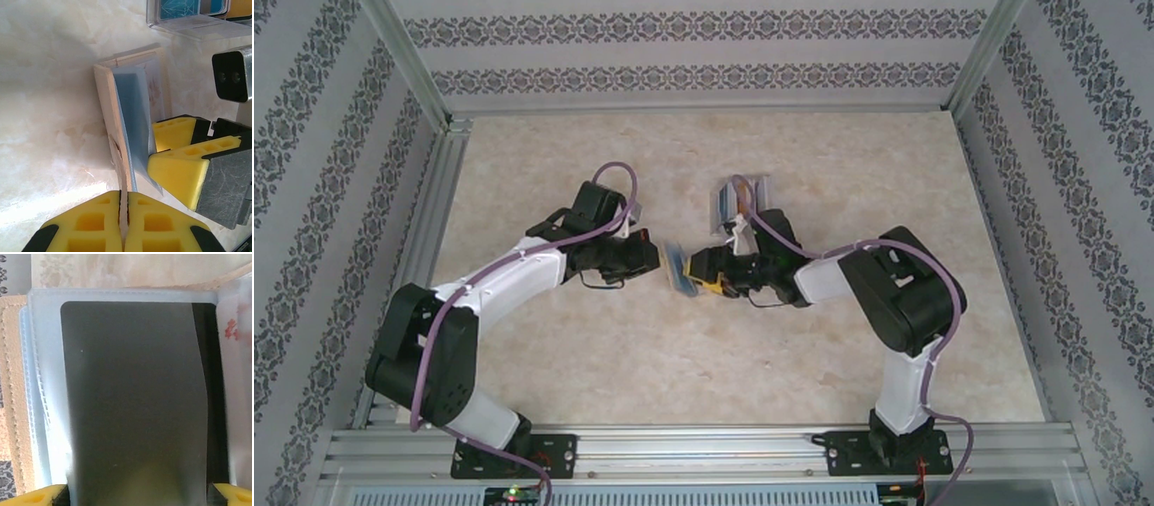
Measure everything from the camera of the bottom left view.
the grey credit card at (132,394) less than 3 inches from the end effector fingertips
Yes.
